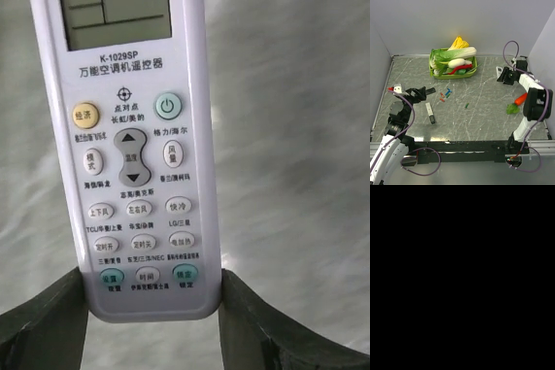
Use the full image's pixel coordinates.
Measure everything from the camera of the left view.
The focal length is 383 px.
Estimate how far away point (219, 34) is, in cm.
18.1
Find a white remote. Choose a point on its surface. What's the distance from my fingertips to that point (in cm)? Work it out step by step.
Where the fingertips would meet: at (152, 278), depth ≈ 14.9 cm
White remote: at (135, 146), depth ≈ 11.6 cm
Forward = object depth − fingertip depth = 11.6 − 14.9 = -3.3 cm
Right of the fingertips ≈ -0.4 cm
Down from the fingertips ≈ -4.4 cm
Total distance = √(forward² + right² + down²) = √((-3.3)² + (-0.4)² + (-4.4)²) = 5.5 cm
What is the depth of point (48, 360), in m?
0.098
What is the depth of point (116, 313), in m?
0.135
